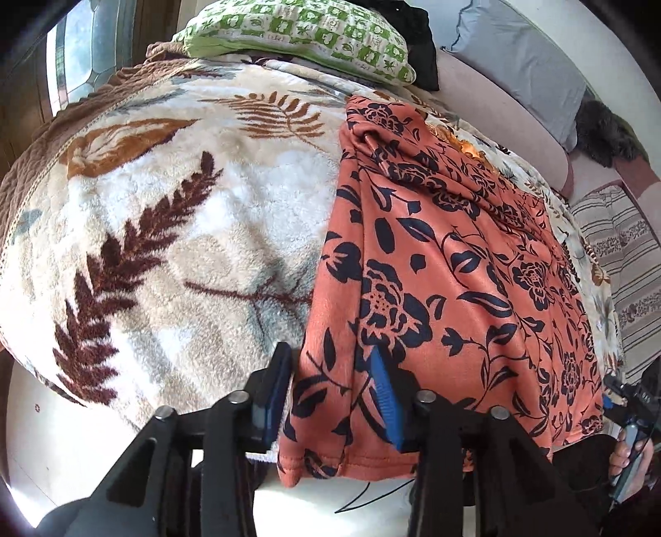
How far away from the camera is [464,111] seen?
1.659ft

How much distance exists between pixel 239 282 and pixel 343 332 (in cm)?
6.1

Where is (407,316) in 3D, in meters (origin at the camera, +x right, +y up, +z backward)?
(0.047, -0.020, -0.147)

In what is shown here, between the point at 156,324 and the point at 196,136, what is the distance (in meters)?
0.171

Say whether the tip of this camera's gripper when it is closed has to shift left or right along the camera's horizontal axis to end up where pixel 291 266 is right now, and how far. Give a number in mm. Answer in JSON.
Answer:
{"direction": "left", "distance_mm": 21}

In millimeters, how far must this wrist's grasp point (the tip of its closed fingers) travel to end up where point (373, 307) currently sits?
35

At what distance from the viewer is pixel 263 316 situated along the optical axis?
128 millimetres

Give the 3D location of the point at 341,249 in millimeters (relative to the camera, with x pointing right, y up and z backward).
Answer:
(6, 20, -143)

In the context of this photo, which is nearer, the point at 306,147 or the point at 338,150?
the point at 306,147

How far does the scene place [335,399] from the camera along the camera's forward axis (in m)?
0.114

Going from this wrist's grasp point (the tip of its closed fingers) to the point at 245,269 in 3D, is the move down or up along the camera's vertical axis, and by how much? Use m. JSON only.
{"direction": "up", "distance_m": 0.043}

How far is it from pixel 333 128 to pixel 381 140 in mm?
65

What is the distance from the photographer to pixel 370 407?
124 mm

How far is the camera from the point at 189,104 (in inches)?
8.60

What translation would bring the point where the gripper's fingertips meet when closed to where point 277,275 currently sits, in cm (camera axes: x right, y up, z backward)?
(-2.9, 4.0, -0.9)

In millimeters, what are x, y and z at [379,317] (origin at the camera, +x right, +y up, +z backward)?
(28, -19, -141)

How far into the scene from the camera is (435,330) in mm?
151

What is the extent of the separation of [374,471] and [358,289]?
0.344ft

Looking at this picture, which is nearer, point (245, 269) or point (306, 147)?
point (245, 269)

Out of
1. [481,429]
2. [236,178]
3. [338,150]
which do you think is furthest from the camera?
[338,150]

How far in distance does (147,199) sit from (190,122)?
122 millimetres

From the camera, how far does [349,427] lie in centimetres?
11.5

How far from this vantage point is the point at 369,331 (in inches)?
5.37

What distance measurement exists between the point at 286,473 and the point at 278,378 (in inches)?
2.31

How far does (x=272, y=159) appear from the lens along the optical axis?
0.603 ft

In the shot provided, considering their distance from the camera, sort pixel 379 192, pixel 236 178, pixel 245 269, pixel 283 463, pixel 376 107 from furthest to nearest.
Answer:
pixel 376 107 > pixel 379 192 > pixel 236 178 > pixel 245 269 > pixel 283 463
